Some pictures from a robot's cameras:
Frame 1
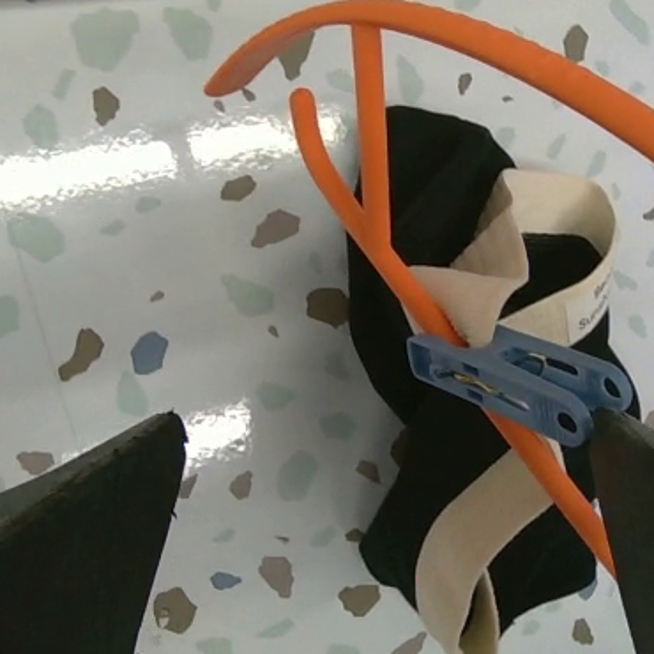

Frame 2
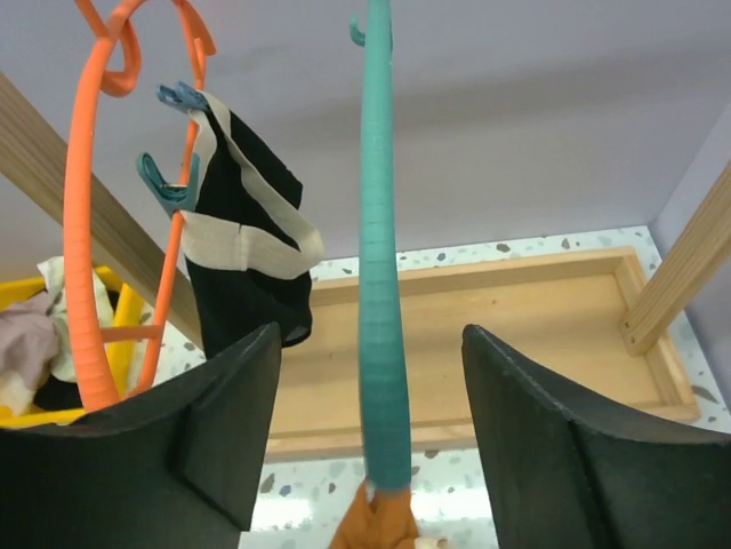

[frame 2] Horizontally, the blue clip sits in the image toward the left.
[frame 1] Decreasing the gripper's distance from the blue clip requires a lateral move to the right.
